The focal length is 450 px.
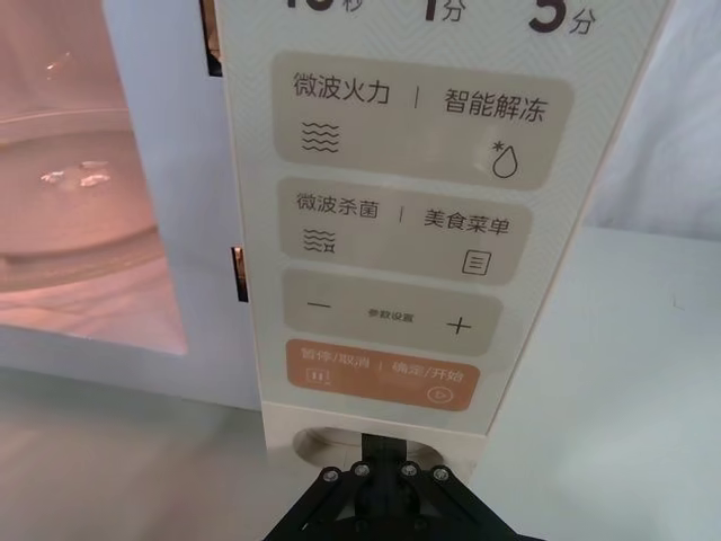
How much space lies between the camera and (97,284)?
0.731 ft

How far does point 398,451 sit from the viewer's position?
0.495 ft

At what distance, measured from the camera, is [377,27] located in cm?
8.0

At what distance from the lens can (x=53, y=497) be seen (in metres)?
0.185

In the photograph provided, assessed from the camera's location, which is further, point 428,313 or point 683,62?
point 683,62

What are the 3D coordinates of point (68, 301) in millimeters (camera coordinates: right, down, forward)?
(-140, 13, 212)

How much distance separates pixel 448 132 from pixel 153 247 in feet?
0.675

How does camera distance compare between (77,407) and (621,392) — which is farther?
(621,392)

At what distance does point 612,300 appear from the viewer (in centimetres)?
31.5

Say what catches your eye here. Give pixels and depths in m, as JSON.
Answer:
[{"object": "orange key", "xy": [381, 377], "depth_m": 0.137}, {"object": "button", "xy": [338, 448], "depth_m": 0.174}]

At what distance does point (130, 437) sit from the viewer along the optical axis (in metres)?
0.207

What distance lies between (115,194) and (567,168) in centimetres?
27.7

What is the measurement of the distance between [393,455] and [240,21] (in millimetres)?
132

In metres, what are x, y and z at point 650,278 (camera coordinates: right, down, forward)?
(0.223, 0.004, 0.338)

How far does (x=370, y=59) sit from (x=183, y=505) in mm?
189

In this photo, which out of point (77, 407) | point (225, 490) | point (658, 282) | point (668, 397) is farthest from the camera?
point (658, 282)

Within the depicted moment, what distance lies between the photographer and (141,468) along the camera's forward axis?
0.645 ft

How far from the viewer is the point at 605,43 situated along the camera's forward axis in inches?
3.02
